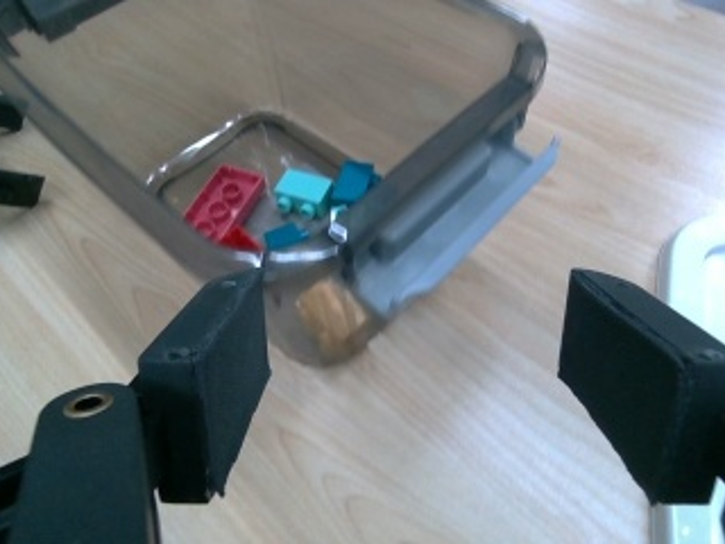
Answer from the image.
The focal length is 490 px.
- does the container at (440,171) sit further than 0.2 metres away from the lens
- No
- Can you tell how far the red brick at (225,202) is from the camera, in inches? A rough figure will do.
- About 12 inches
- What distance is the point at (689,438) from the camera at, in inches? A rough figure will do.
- About 3 inches
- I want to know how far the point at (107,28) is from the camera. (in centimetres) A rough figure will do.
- About 28 centimetres
